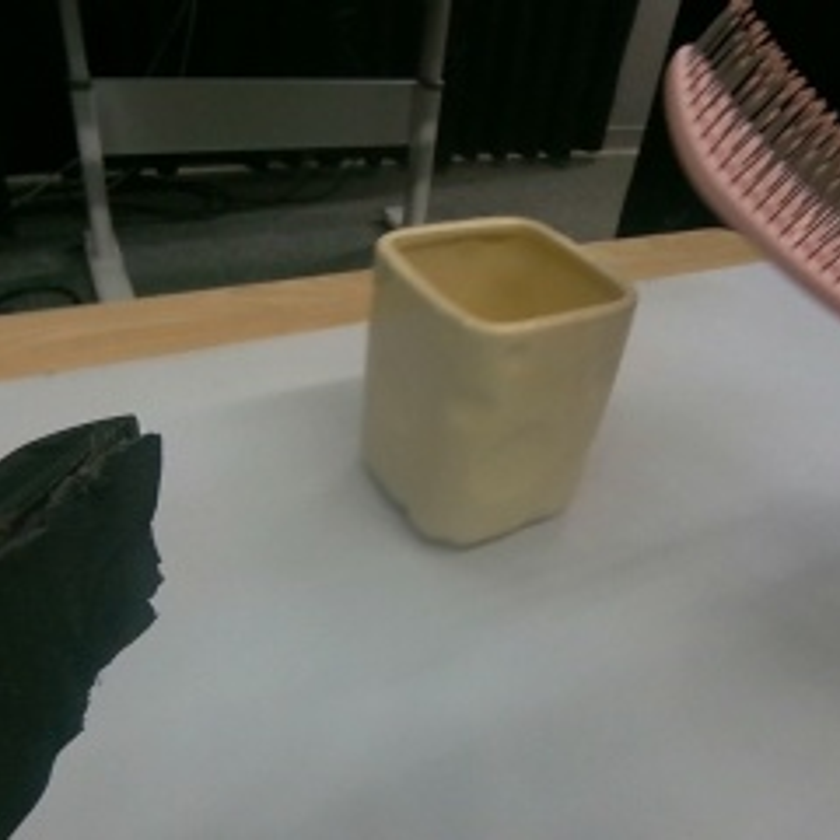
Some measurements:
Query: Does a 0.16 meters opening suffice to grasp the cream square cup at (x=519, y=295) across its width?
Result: Yep
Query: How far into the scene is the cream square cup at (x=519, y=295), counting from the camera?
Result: 0.342 meters
